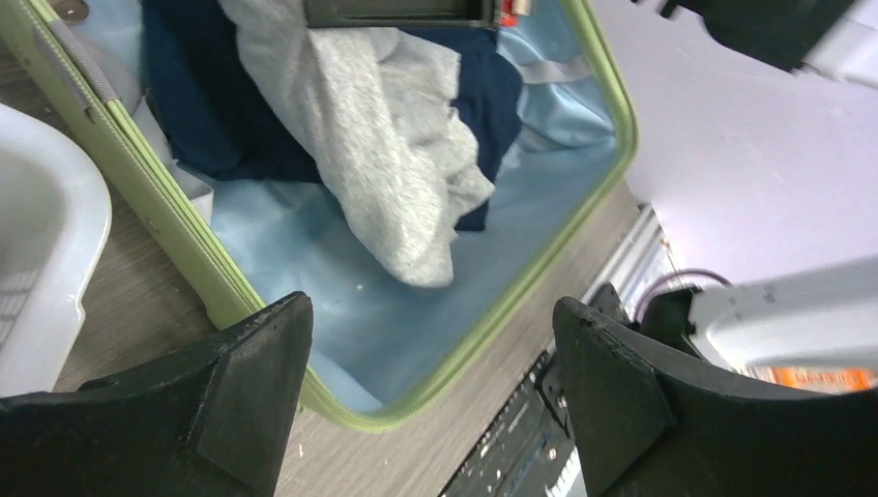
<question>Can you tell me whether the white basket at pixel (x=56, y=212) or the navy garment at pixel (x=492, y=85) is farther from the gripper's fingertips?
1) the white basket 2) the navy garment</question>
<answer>2</answer>
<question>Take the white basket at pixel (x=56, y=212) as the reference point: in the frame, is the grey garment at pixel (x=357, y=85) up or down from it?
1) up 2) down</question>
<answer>1</answer>
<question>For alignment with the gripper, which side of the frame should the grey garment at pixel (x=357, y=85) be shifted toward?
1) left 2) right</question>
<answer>2</answer>
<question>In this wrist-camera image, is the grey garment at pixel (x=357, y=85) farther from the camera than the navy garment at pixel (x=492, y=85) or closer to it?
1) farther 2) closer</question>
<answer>2</answer>
